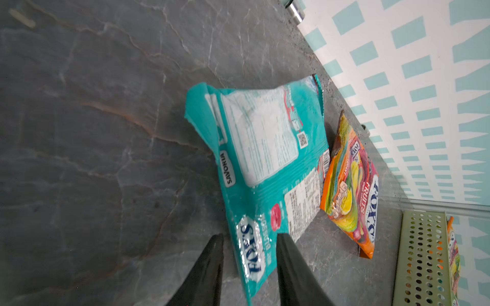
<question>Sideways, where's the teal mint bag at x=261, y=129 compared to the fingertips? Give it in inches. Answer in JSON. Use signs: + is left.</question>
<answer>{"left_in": -0.4}</answer>
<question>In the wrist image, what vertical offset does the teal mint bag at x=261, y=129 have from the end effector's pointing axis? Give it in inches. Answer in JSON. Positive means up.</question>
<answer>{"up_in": 1.8}</answer>
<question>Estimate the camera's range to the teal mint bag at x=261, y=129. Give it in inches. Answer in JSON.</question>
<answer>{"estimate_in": 4.5}</answer>
